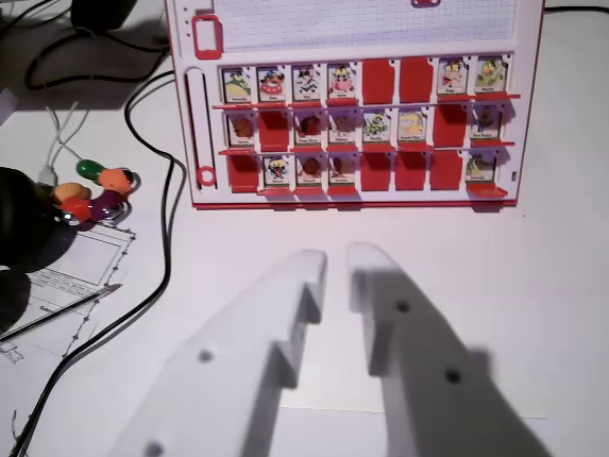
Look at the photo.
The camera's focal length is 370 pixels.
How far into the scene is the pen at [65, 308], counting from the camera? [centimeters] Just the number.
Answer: 33.7
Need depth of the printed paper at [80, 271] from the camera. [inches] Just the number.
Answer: 14.0
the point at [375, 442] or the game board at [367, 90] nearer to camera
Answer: point at [375, 442]
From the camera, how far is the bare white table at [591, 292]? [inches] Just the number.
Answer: 12.0
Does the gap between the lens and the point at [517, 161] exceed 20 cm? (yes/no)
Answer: yes
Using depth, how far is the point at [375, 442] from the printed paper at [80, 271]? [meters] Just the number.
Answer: 0.300
